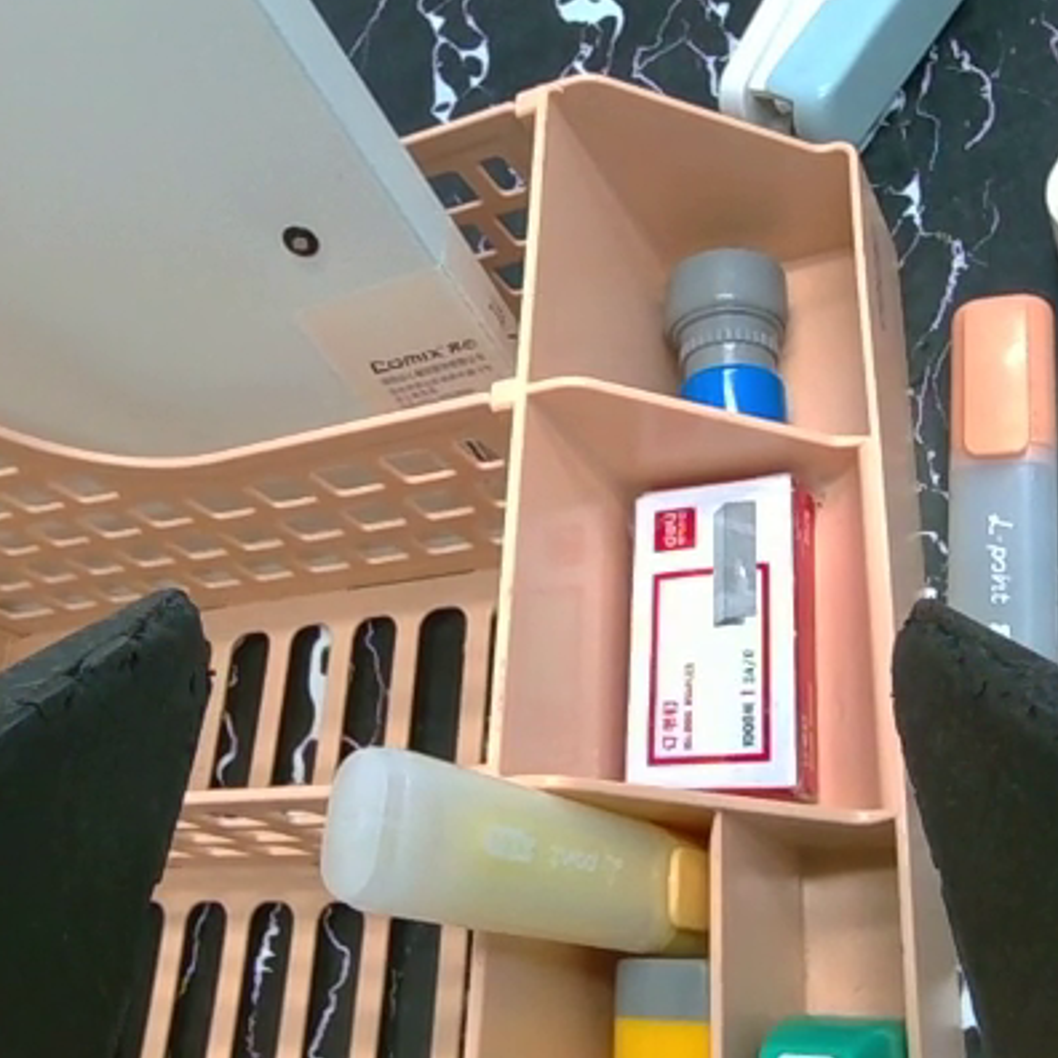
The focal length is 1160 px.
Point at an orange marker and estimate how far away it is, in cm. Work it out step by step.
Position in the image: (1005, 589)
Opposite edges: (949, 476), (1056, 476)
Span in the image = 1056 - 949 = 107 px
Actual span ~ 2.3 cm
Distance from the camera = focal length * actual span / span in the image = 1160 * 2.3 / 107 = 24.9 cm
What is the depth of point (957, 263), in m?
0.302
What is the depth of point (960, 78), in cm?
32.6
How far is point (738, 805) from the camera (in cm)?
20.6
